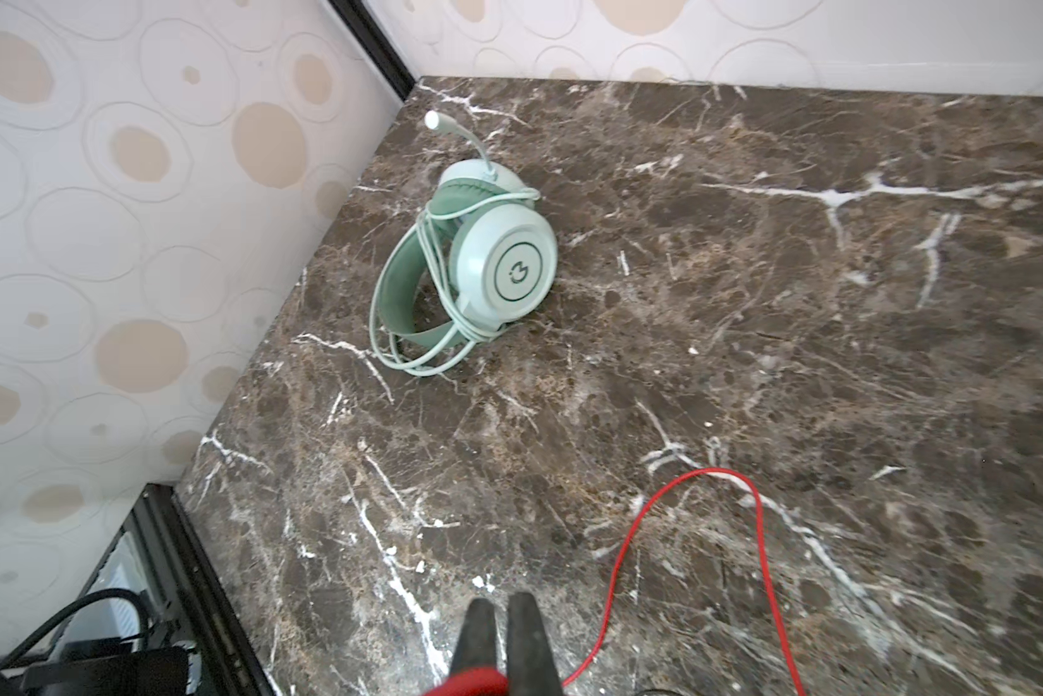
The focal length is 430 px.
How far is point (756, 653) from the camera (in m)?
0.263
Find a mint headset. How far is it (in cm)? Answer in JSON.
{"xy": [493, 278], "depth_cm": 36.8}
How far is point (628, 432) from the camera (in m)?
0.343
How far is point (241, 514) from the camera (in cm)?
53.9
